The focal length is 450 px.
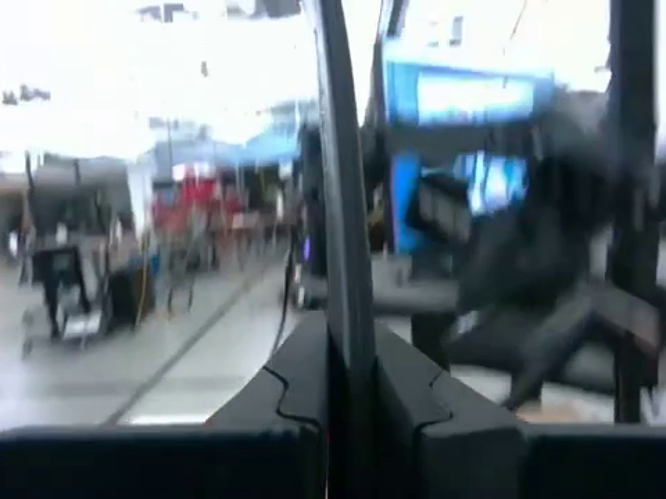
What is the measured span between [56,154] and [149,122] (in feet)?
3.206

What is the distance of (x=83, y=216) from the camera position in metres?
4.045

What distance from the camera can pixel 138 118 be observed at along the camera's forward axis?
4412mm

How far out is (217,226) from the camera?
484.4cm

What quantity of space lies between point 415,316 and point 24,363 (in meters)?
3.665

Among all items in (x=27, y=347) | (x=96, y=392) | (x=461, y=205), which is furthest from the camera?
(x=27, y=347)

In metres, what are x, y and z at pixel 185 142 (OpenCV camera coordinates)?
(-1.545, -1.121, 4.580)

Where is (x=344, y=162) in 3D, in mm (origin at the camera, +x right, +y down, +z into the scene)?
(2, -17, 87)

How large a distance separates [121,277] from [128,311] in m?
0.336

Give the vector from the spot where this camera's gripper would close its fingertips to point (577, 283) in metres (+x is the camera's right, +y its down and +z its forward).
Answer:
(0.152, 0.001, 0.185)

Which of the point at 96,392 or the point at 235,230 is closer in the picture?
the point at 96,392

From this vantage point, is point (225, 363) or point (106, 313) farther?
point (106, 313)

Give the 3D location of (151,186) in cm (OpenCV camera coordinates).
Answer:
(-191.3, -66.6, 460.2)

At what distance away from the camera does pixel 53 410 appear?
103.33 inches

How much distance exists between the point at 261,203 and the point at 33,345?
2570mm

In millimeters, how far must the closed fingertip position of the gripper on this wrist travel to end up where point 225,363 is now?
3274

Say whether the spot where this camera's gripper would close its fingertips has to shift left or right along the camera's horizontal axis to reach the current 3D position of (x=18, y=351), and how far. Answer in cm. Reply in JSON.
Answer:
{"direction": "left", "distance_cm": 268.0}

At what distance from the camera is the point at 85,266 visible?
4.064m

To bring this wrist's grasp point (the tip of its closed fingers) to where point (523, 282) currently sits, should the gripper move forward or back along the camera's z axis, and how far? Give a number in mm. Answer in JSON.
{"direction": "forward", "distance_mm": 174}

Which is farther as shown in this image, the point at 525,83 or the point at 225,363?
the point at 225,363

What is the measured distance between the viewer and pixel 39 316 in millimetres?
4323

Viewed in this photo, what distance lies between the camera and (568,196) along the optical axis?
0.999ft

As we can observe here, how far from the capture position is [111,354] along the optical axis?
3.464m

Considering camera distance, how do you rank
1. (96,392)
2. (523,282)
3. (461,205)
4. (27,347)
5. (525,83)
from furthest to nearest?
(27,347) > (96,392) > (525,83) > (461,205) > (523,282)

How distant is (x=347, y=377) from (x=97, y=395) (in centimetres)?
325.7

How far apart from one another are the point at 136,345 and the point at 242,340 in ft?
2.918

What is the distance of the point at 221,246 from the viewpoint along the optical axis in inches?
194.09
